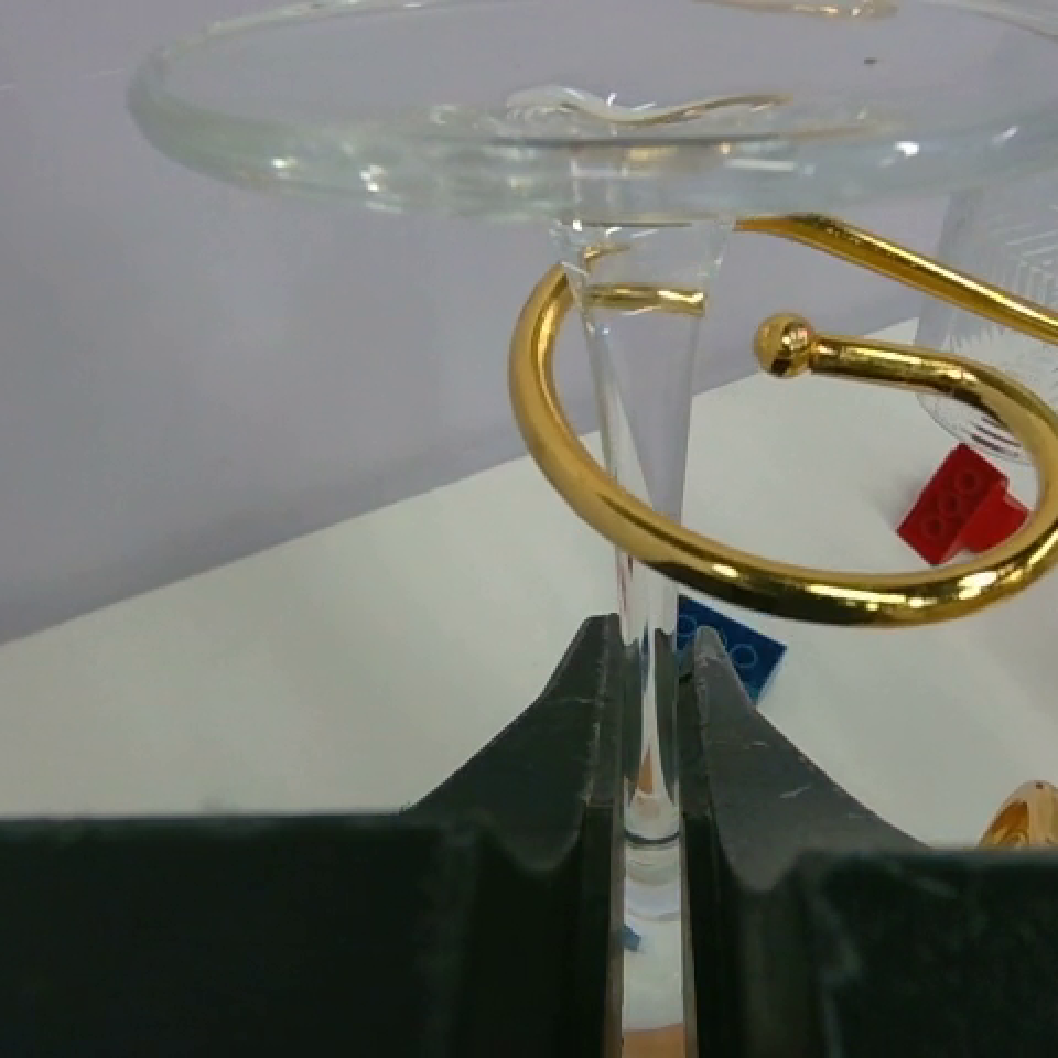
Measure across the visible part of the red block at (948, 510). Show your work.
Real size ≈ 6.2 cm
Edge pixels: (918, 552), (985, 462)
Size in pixels = √((985 - 918)² + (552 - 462)²) = 112 px
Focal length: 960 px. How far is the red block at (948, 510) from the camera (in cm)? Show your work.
Depth = focal length × real size / size in pixels = 960 × 6.2 / 112 = 53.1 cm
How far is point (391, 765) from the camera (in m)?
0.420
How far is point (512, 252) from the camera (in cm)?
48.4
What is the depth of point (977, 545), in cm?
53.4
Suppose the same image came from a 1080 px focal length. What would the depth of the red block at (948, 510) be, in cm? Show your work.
Depth = focal length × real size / size in pixels = 1080 × 6.2 / 112 = 59.8 cm
